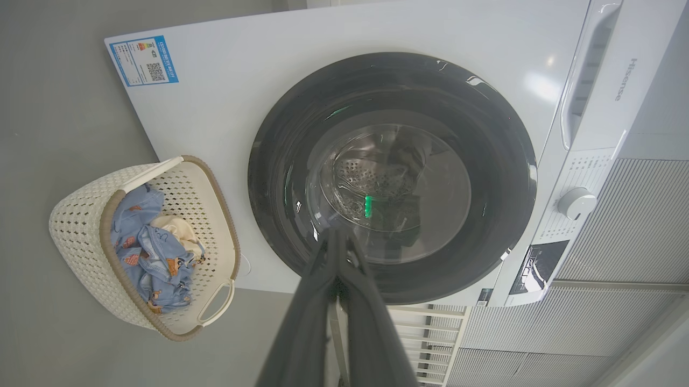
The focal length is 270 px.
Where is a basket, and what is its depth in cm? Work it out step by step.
Position in the image: (180, 176)
Opposite edges: (113, 172), (201, 328)
Apparent size = sqrt((201 - 113)**2 + (328 - 172)**2) = 179 px
Real size ~ 30.0 cm
Distance from the camera = focal length * real size / apparent size = 270 * 30.0 / 179 = 45.3 cm
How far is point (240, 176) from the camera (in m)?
0.503
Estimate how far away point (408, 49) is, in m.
0.349
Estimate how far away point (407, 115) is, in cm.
39.2
